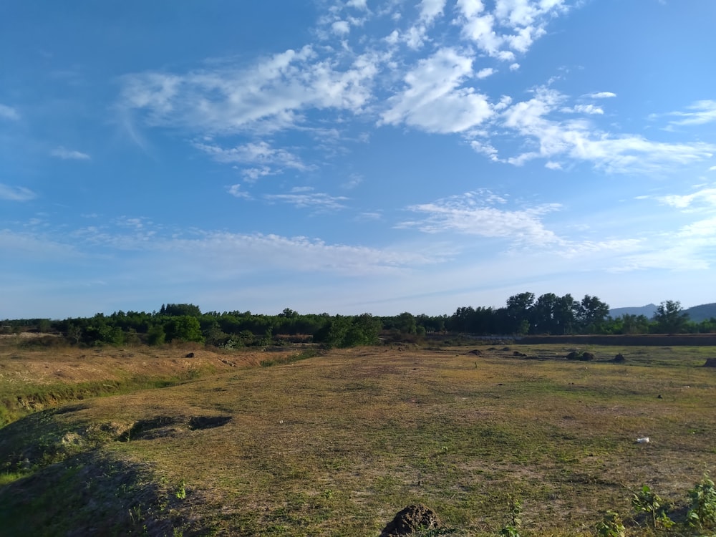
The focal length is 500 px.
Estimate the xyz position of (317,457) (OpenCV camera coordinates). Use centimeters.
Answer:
(-79, 371, 974)

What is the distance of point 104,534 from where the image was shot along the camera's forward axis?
798cm

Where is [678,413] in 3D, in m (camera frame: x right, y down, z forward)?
(8.54, 3.86, 13.26)

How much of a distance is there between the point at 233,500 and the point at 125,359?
29.7 m

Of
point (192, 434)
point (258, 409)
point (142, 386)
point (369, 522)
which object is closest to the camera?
point (369, 522)

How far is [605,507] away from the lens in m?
6.64

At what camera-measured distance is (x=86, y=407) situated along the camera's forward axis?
17.6 meters

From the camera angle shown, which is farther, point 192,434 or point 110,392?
point 110,392

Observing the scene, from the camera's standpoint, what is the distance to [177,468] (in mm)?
9336

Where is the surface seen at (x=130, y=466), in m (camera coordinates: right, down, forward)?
(-4.44, 3.87, 9.71)

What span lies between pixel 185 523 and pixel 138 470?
2.86 metres

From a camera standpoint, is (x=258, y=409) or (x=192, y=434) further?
(x=258, y=409)

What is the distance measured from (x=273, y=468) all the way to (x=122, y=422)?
25.9 feet

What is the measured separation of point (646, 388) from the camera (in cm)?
1861

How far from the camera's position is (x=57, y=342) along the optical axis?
43375mm

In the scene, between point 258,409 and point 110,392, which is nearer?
point 258,409

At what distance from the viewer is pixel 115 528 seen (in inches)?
312

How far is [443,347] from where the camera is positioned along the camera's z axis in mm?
59688

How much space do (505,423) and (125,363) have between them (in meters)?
27.5

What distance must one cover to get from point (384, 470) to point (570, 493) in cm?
308

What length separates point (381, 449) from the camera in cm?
1028

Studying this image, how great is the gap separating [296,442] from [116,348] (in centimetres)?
3710

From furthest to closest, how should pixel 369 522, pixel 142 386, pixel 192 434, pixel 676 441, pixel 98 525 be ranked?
pixel 142 386
pixel 192 434
pixel 676 441
pixel 98 525
pixel 369 522
